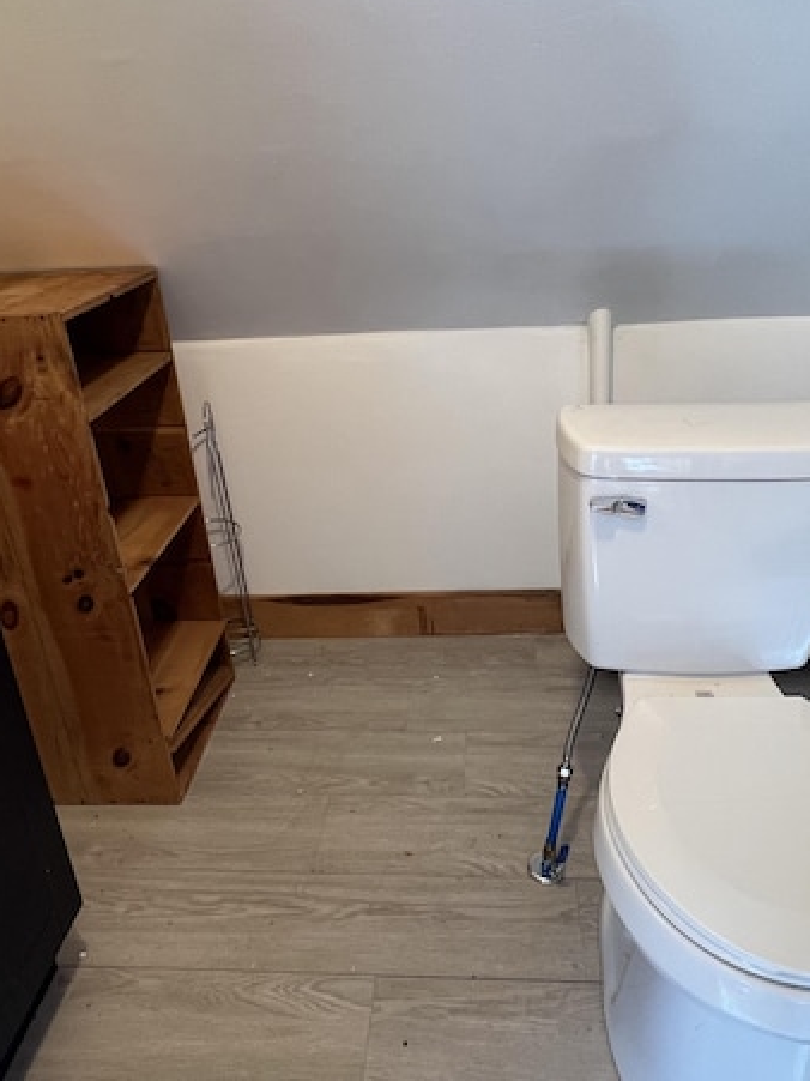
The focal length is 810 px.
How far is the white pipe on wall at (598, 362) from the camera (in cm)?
175.2
